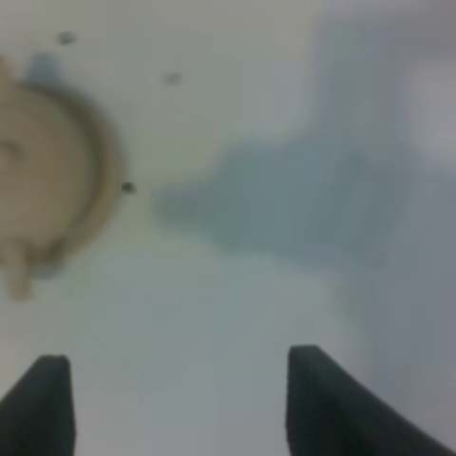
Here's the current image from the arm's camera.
**In this wrist-cam shot, is the handle seen at <13, 251> right of the fingers?**
no

**how far ahead along the gripper direction is the handle seen at <13, 251>
Tell me briefly.**
Estimated 16.6 cm.

